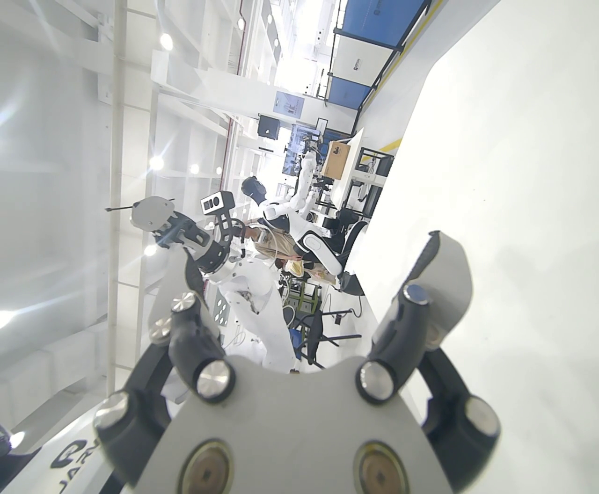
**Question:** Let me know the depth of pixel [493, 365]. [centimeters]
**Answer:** 20.2

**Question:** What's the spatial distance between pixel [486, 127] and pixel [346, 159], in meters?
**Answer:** 1.562

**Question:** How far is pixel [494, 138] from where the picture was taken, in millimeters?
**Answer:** 261

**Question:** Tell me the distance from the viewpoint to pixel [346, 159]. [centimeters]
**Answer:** 176.6

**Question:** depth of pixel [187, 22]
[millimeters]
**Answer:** 3290

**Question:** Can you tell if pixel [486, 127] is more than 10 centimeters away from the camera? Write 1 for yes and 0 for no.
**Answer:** 1

